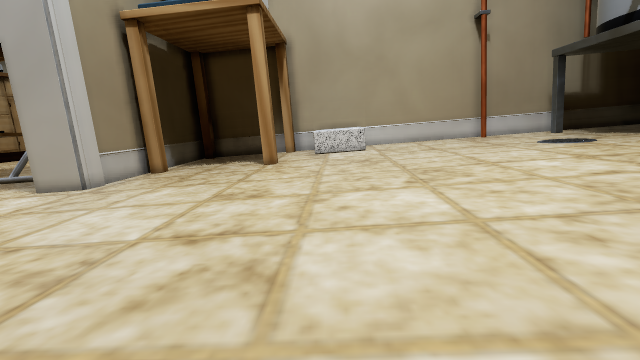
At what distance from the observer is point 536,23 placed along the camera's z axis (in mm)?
1355

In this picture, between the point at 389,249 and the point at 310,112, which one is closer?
the point at 389,249

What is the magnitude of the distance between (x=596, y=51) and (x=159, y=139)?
64.23 inches

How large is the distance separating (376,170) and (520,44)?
44.28 inches

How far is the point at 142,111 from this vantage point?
1.02 metres

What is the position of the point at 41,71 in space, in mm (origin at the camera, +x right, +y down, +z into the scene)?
(-660, -257, 759)

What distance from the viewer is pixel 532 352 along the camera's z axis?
14.9 cm

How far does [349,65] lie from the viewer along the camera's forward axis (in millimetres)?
1428

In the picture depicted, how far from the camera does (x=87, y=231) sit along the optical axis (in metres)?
0.42

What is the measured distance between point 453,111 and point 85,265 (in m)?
1.45

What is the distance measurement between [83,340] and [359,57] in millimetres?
1423

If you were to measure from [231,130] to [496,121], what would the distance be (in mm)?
1209

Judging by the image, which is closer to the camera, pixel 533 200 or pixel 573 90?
pixel 533 200

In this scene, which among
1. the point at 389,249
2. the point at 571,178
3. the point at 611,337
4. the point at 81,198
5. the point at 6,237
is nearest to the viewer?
the point at 611,337

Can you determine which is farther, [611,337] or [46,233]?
[46,233]

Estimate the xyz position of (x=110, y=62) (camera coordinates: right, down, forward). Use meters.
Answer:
(-0.616, -0.345, 0.941)

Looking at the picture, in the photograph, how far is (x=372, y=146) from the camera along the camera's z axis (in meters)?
1.41

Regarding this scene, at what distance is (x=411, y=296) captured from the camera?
8.02 inches

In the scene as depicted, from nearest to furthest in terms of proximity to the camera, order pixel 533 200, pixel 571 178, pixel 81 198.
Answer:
pixel 533 200
pixel 571 178
pixel 81 198

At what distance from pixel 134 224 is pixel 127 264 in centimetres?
15.9

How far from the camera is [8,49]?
2.476 feet

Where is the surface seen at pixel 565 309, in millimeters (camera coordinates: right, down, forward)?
(136, 72, 178)

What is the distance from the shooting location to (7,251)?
36.5cm
